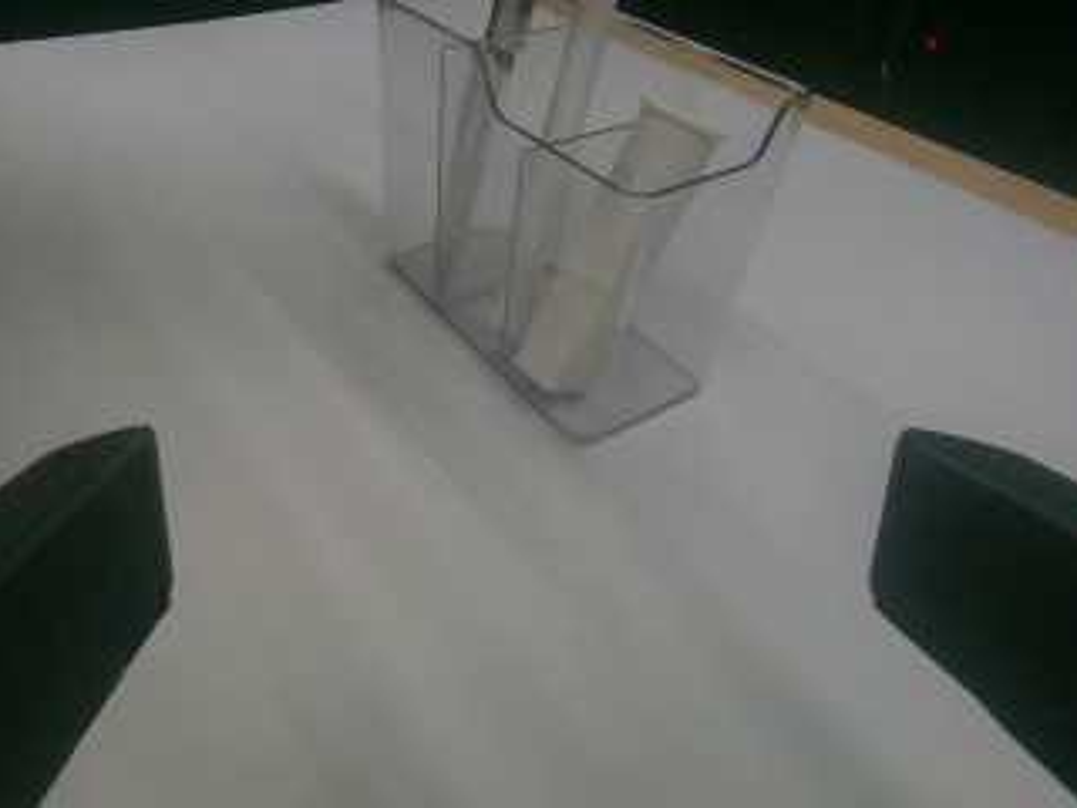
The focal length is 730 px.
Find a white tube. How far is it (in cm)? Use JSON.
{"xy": [668, 149], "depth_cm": 22.3}
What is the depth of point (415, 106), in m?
0.237
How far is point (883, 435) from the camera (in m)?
0.241
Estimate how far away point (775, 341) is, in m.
0.276
